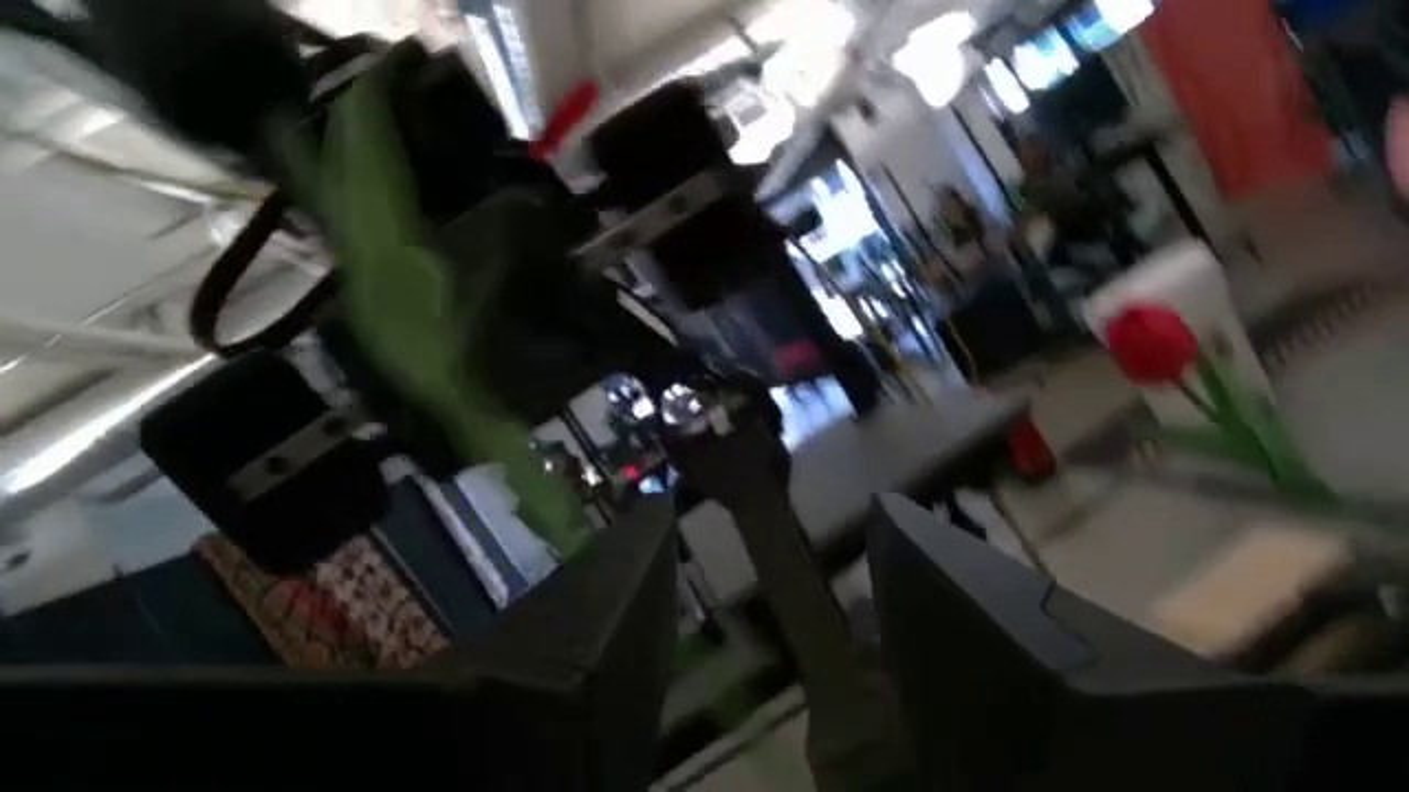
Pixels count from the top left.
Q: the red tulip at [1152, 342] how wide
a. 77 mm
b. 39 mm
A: b
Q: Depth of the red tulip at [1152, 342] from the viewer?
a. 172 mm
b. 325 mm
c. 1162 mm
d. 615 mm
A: b
